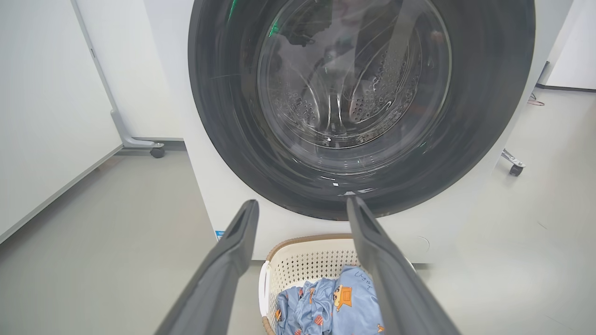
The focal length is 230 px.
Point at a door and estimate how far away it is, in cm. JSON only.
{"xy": [223, 116], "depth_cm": 37.5}
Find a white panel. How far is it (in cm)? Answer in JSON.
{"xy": [46, 116], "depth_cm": 73.9}
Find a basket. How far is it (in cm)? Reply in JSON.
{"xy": [302, 260], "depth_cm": 55.1}
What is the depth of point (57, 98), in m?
0.771
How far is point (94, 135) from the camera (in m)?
0.936
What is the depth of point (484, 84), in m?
0.323
